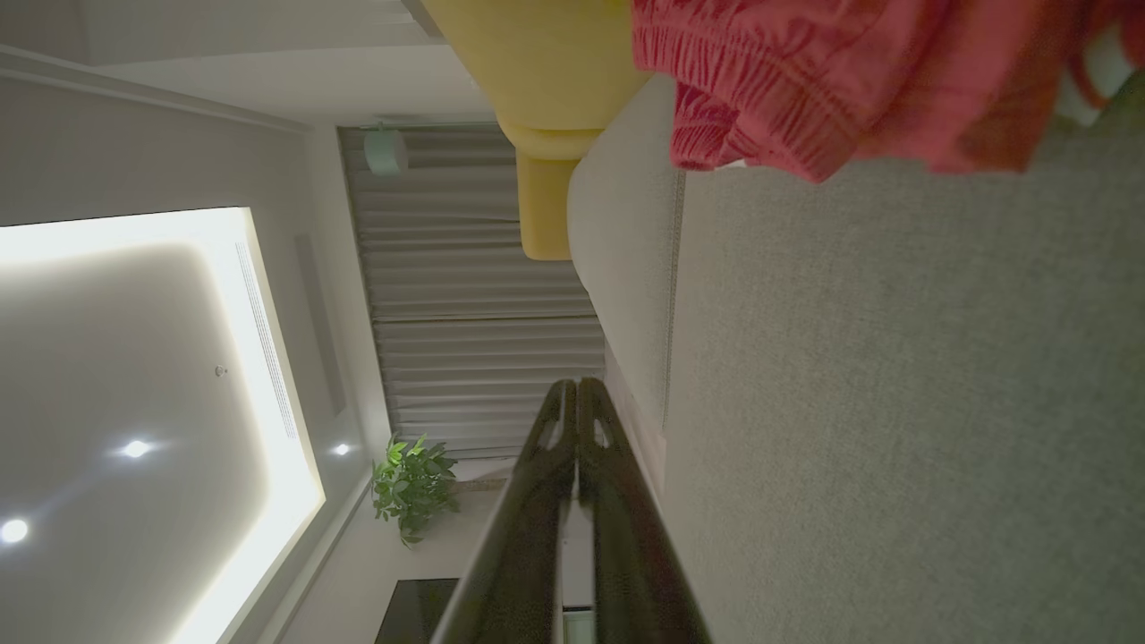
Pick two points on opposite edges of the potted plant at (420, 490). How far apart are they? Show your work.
Real span: about 62.0 cm
Opposite edges: (373, 494), (452, 488)
Span in the image = sqrt((452 - 373)^2 + (494 - 488)^2) = 79 px
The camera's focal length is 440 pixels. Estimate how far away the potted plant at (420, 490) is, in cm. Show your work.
Distance = focal length * real span / span in the image = 440 * 62.0 / 79 = 345.3 cm
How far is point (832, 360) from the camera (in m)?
0.17
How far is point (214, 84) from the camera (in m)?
1.84
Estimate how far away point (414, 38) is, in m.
1.50
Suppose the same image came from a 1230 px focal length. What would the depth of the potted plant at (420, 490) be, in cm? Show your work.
Distance = focal length * real span / span in the image = 1230 * 62.0 / 79 = 965.3 cm
